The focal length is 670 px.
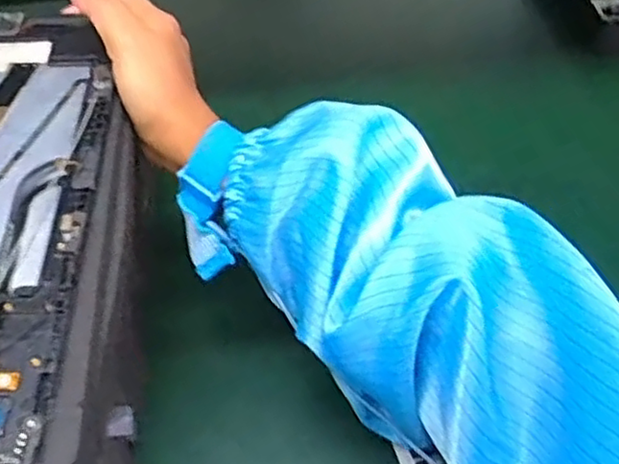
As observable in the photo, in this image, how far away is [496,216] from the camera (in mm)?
284

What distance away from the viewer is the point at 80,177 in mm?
276

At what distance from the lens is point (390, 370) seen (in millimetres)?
266

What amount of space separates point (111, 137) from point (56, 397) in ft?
0.408

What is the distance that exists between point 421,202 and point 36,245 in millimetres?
164

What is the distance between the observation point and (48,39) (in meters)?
0.329

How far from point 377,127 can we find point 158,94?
10.5 centimetres

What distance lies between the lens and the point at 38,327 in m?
0.236

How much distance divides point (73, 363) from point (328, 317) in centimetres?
10.1

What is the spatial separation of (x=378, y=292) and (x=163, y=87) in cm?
14.2

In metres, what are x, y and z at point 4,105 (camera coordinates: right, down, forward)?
(-0.146, -0.060, 0.303)

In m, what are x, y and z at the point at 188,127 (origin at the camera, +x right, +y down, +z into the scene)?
(-0.060, -0.052, 0.321)

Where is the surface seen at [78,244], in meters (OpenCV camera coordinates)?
(-0.092, 0.005, 0.258)

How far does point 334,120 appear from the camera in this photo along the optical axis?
291mm

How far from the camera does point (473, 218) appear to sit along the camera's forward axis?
28.3 centimetres

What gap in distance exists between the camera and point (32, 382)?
224 millimetres

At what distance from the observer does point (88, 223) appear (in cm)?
26.5

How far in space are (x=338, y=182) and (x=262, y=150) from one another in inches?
1.73
